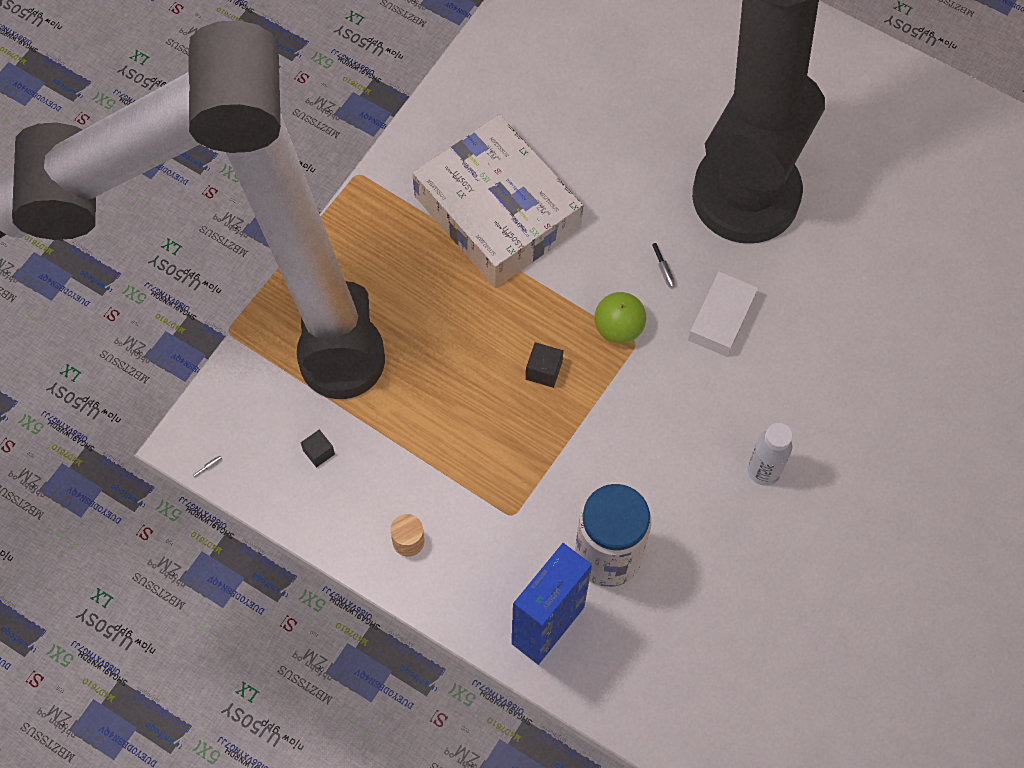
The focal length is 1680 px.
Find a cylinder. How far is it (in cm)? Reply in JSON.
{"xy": [407, 535], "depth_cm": 197.4}
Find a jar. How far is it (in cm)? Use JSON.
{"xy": [613, 533], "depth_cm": 186.6}
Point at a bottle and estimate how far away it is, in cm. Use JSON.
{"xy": [770, 454], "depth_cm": 196.8}
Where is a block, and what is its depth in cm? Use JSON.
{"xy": [317, 448], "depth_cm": 203.3}
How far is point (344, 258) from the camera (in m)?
2.167
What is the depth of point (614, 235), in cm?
218.5
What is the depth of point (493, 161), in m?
2.154
